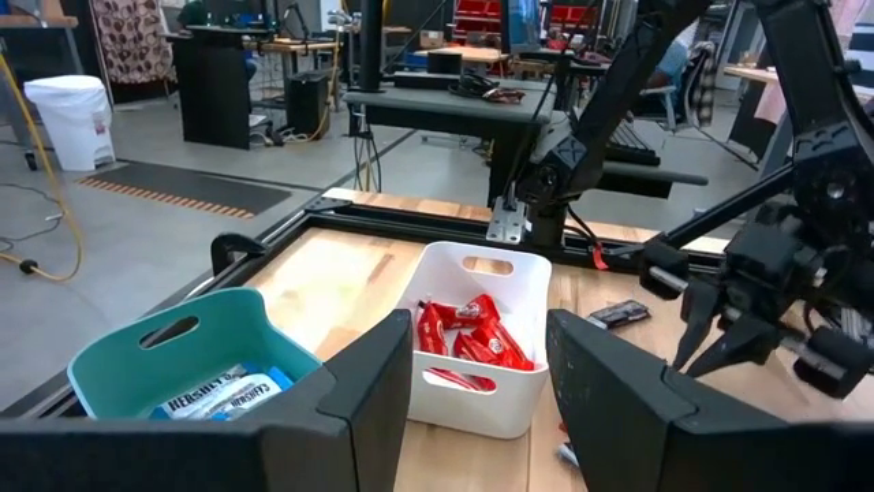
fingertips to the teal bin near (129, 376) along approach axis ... 192 mm
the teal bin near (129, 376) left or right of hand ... left
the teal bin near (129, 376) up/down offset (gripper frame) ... down by 155 mm
